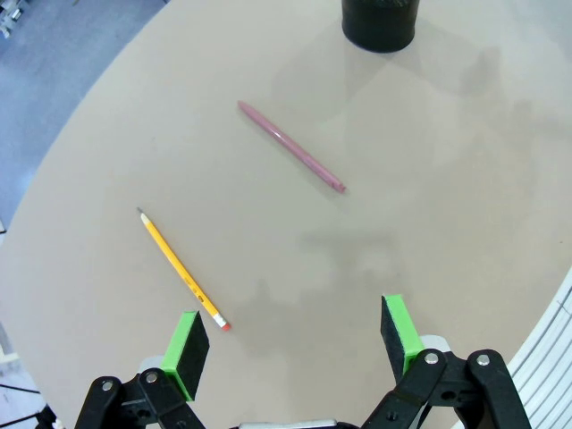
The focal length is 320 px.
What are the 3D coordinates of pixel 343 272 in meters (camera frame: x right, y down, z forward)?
(0.050, 0.046, 0.284)

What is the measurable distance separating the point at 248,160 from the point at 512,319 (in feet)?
0.994

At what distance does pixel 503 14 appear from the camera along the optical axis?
28.1 centimetres

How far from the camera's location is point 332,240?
0.290 meters

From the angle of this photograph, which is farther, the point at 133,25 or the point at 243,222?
the point at 133,25

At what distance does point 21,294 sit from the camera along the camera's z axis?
361mm

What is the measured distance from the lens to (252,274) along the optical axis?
300mm

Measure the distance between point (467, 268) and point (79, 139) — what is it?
1.590 ft

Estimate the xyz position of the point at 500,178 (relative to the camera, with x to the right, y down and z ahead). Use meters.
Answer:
(0.206, -0.041, 0.265)

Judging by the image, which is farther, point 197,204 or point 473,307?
point 197,204

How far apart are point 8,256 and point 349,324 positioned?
511 mm

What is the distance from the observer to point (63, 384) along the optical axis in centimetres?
32.8

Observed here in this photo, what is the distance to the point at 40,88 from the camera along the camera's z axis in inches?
68.87

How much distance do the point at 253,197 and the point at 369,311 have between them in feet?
0.496

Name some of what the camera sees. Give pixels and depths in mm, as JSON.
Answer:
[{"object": "reddish-brown pen", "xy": [291, 147], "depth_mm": 304}, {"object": "orange-yellow pencil", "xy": [180, 268], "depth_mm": 308}]

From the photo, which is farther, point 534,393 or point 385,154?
point 534,393

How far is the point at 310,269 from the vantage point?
0.290 meters

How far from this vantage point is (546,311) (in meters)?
0.239
